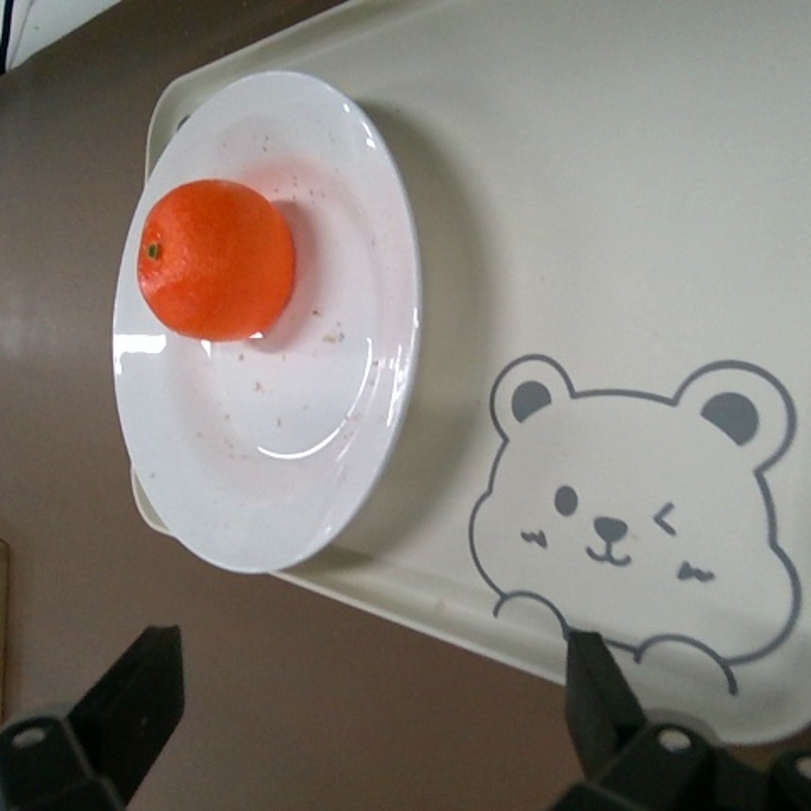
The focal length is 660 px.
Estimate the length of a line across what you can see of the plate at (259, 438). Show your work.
True span ≈ 22.9 cm
Opposite edges: (266, 73), (266, 570)
Span in the image = 570 - 73 = 497 px
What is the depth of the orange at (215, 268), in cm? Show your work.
True span ≈ 7.1 cm
Opposite edges: (215, 179), (215, 340)
Span in the image = 340 - 179 = 161 px
Distance from the camera = focal length × true span / span in the image = 660 × 7.1 / 161 = 29.1 cm
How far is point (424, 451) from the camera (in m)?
0.276
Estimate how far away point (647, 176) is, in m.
0.217
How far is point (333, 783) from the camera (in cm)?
31.0
